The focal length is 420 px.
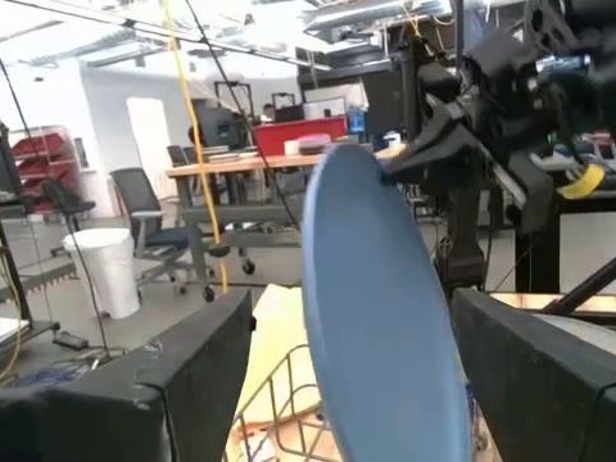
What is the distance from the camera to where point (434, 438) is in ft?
0.756

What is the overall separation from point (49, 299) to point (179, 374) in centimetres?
406.3

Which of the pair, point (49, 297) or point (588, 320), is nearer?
point (588, 320)

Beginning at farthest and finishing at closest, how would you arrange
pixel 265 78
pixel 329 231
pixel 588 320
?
pixel 265 78
pixel 588 320
pixel 329 231

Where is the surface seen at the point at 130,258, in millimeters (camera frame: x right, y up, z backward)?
(-1315, -205, -3112)

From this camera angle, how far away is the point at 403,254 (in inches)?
11.94

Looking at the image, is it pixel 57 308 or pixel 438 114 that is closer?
pixel 438 114

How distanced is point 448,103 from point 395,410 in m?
0.278

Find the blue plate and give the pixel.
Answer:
(381,297)

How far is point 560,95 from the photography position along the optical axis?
0.299 meters

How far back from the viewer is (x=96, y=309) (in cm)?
304.6

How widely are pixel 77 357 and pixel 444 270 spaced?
2550mm

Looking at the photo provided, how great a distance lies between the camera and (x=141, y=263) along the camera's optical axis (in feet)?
12.022

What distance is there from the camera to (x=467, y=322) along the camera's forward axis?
10.2cm

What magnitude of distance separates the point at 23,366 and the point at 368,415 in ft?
9.792

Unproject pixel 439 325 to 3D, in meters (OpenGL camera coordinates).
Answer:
(0.093, -0.067, -0.291)

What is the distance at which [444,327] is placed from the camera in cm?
29.5

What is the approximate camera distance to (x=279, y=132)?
2.743m
